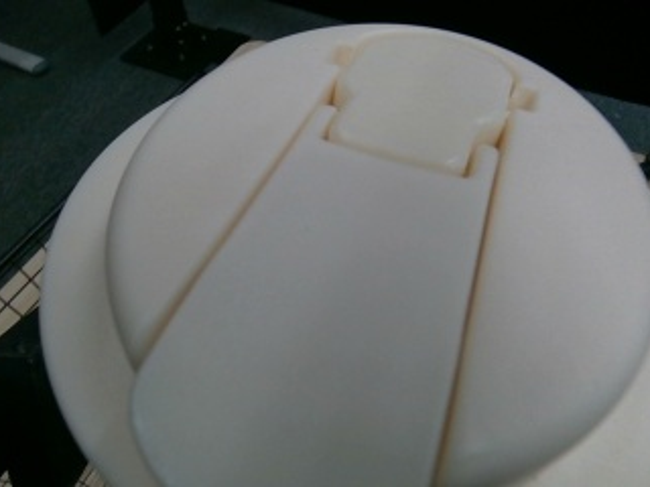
**For this image, is point 41,72 less than 3 m away from the camera?
(a) No (b) Yes**
b

**For this image, is point 147,29 less than 2 m away from the camera?
(a) No (b) Yes**
b

**For this image, is point 122,98 less than 0.77 m away from the camera?
(a) No (b) Yes**
a

**For this image, is point 131,98 less than 0.6 m away from the camera?
(a) Yes (b) No**
b

